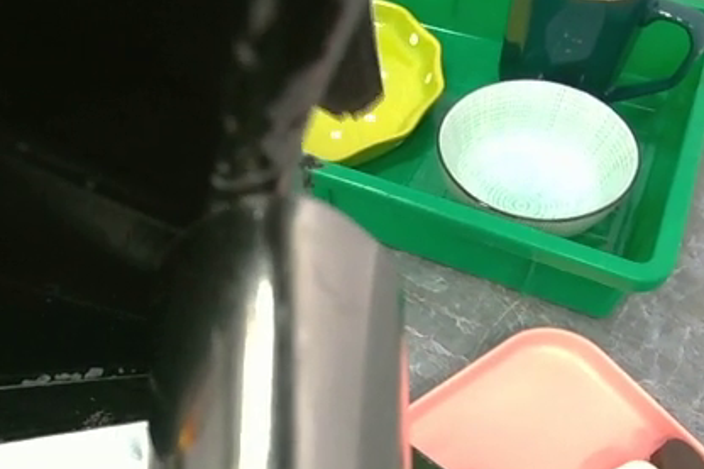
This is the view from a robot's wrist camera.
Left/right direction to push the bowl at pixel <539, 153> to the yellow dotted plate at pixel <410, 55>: left.
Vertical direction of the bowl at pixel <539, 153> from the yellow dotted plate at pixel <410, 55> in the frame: down
